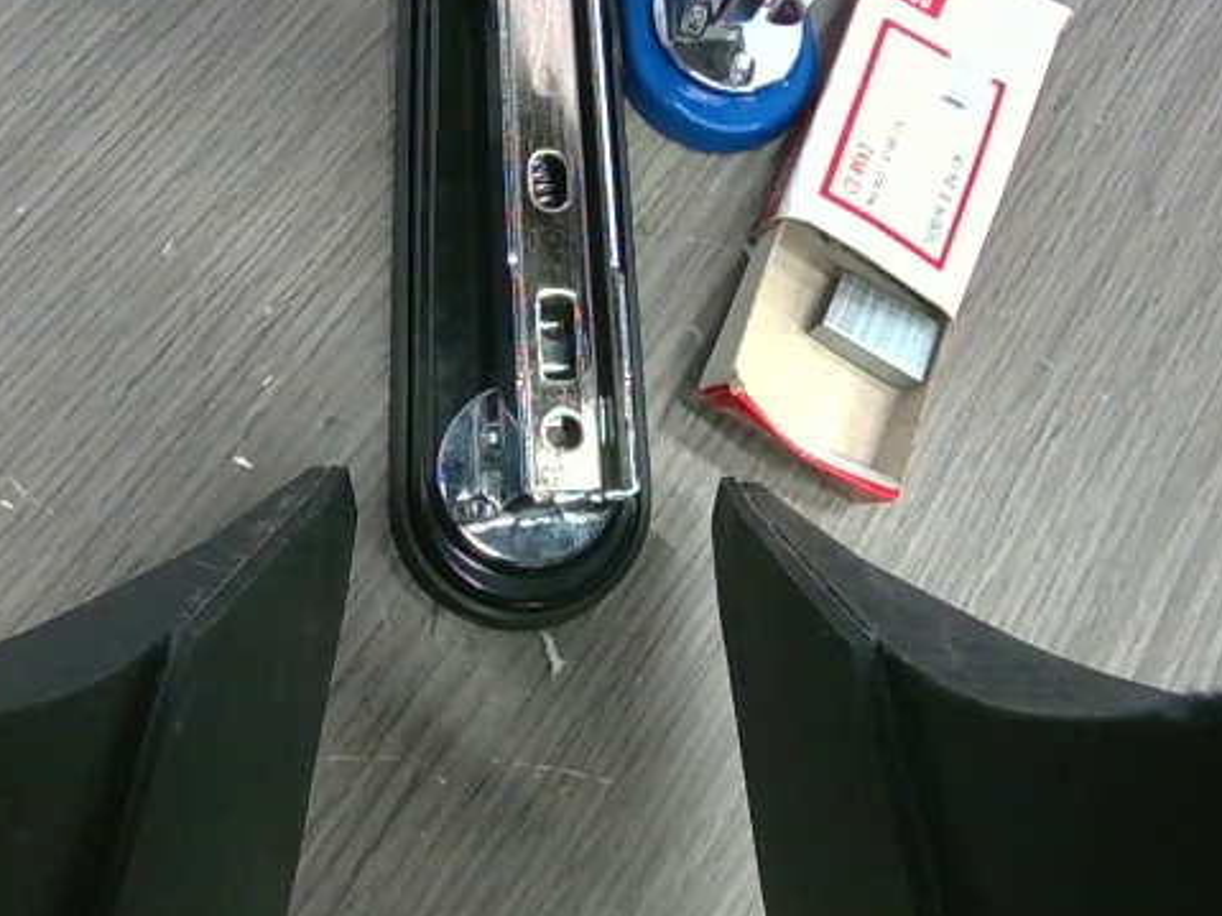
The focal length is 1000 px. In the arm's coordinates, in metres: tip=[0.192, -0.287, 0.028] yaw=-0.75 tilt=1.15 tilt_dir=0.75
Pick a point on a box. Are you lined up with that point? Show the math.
Box: pixel (881, 210)
Going straight down, the gripper lands at: (528, 492)
Offset right in the picture ≈ 0.060 m
Offset up in the picture ≈ 0.050 m
Picture right, in the arm's axes = (cos(yaw), sin(yaw)) = (cos(-0.75), sin(-0.75)) = (0.732, -0.682)
Picture up, in the arm's axes = (-sin(yaw), cos(yaw)) = (0.682, 0.732)
Move = offset right · picture right + offset up · picture up = 0.060 · (0.732, -0.682) + 0.050 · (0.682, 0.732) = (0.078, -0.004) m
Goal = tip + move = (0.192, -0.287) + (0.078, -0.004) = (0.270, -0.291) m
Distance to move = √(0.078² + (-0.004)²) = 0.078 m
Lined up (within 0.02 m)? 0.078 ≥ 0.02, so no
